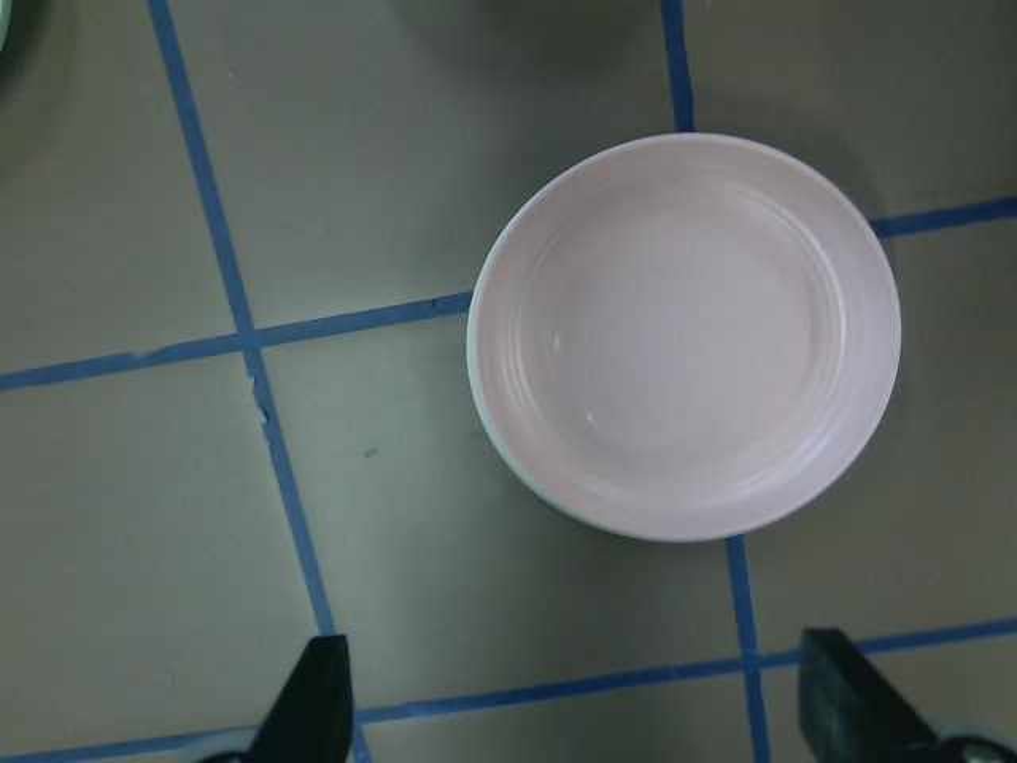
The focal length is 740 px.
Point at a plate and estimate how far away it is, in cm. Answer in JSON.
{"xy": [684, 333], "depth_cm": 38.2}
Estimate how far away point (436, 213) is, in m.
0.38
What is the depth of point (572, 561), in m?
0.42
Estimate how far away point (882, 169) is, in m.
0.36
